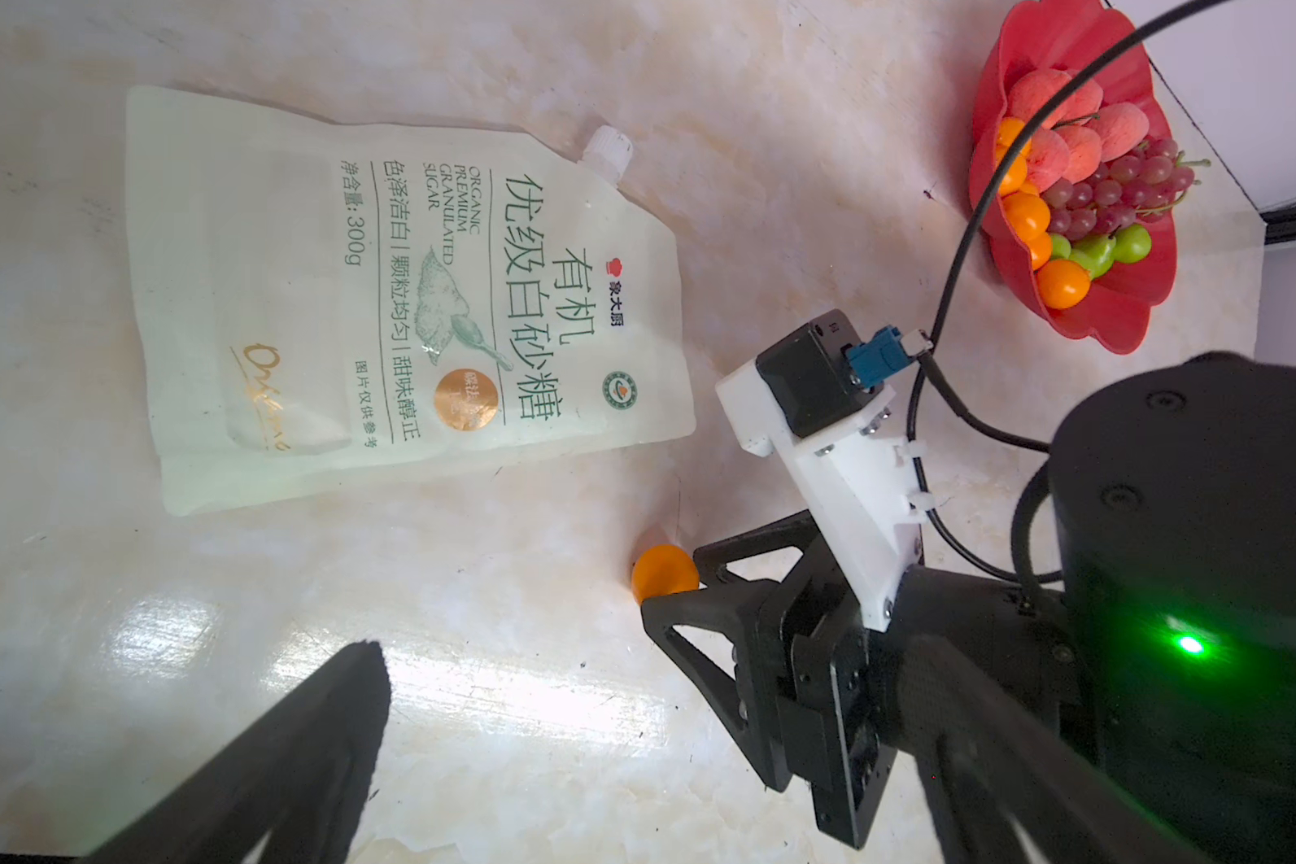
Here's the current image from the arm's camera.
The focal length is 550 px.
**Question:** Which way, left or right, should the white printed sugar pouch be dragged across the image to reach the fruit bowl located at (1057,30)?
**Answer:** Right.

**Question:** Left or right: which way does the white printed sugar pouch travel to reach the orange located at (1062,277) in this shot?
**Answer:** Right.

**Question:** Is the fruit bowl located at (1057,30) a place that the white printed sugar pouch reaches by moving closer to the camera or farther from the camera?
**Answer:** Farther.

